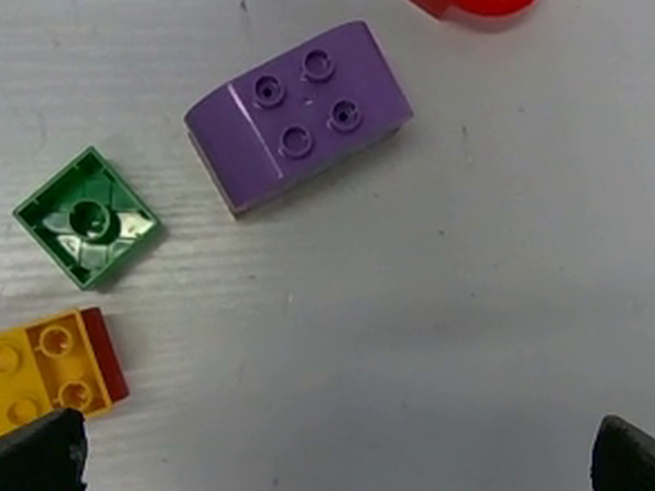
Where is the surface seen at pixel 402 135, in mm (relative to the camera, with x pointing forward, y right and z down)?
(306, 26, -37)

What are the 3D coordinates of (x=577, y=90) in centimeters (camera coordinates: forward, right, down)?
(31.4, 8.9, -5.5)

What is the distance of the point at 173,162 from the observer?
11.72 inches

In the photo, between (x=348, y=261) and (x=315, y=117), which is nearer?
(x=315, y=117)

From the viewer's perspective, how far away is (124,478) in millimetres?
289

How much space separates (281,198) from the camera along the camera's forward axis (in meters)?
0.30

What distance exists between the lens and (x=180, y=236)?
296 mm

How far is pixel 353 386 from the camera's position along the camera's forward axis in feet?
0.98

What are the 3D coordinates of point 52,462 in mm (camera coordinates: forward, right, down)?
(134, -42, 33)

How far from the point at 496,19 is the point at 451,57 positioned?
0.02m

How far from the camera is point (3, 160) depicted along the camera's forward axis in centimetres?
29.2

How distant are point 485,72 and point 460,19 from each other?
20mm

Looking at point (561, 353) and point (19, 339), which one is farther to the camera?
point (561, 353)

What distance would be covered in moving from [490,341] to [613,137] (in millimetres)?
86

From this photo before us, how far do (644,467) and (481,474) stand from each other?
19.2 centimetres

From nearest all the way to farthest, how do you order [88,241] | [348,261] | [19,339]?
[19,339] < [88,241] < [348,261]

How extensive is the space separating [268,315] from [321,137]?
0.07 metres

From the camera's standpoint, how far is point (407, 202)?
305 mm

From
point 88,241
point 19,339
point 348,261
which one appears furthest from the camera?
point 348,261

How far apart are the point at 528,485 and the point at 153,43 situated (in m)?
0.20

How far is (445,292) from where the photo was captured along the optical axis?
0.30m

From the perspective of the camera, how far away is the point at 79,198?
0.28m

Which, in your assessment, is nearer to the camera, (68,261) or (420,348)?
(68,261)
